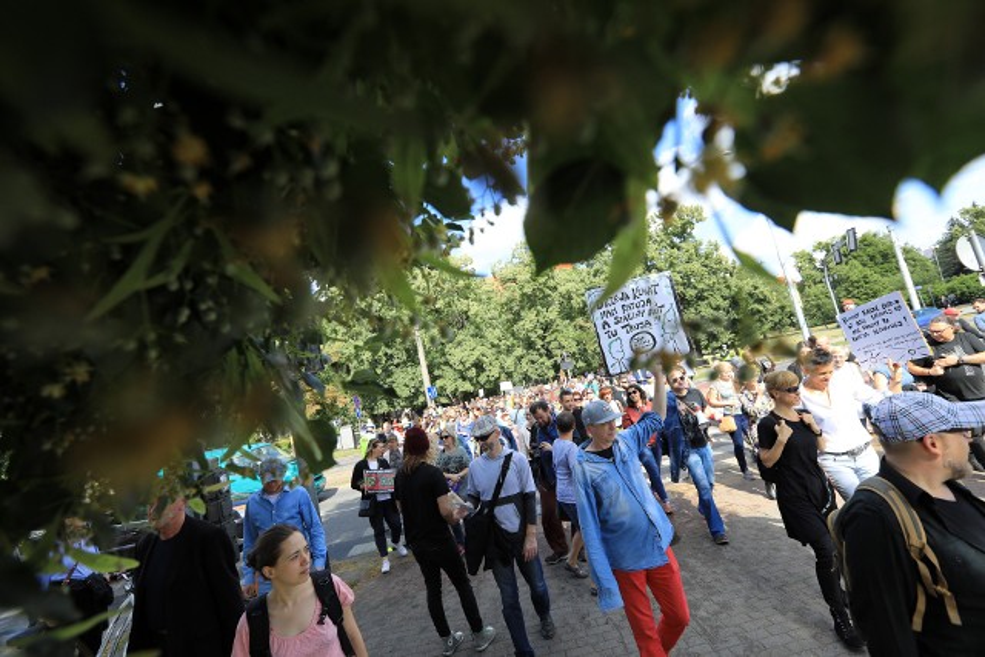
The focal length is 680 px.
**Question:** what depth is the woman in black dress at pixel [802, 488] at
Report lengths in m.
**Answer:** 3.89 metres.

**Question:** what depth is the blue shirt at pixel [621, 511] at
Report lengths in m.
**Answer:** 3.66 metres.

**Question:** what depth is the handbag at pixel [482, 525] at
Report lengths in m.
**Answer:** 4.54 metres.

